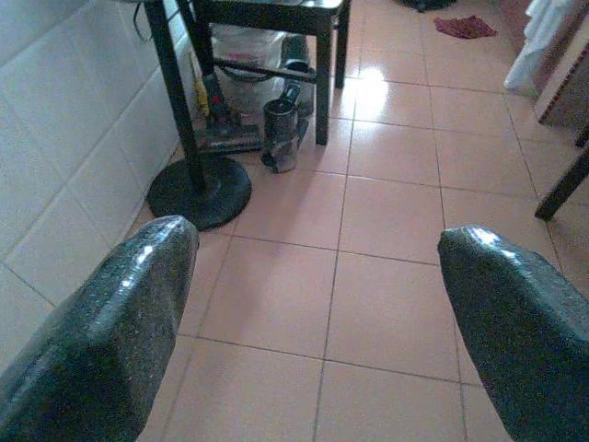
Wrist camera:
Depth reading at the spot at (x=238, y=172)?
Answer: 1.07 meters
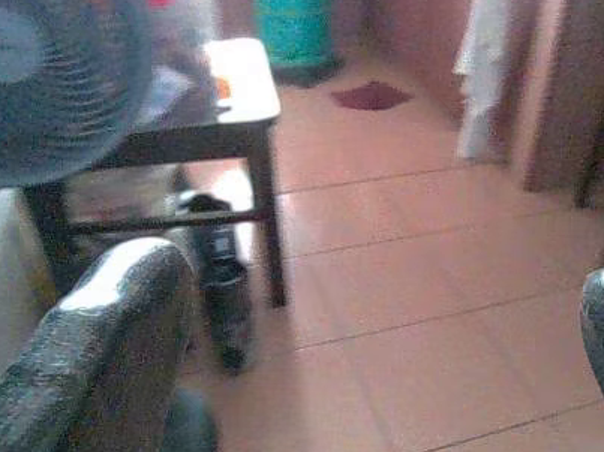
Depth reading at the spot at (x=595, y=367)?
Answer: 0.09 meters
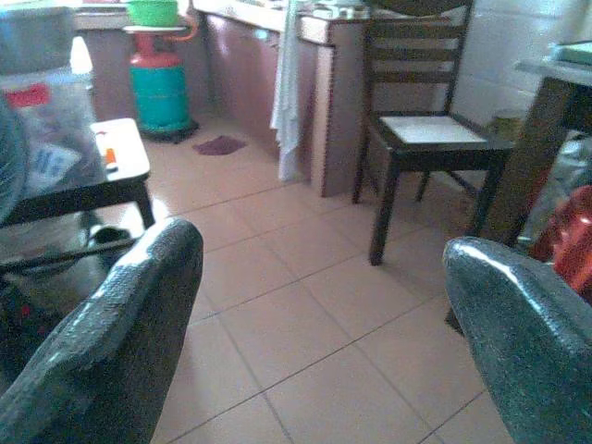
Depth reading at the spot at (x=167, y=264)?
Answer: 0.08 meters
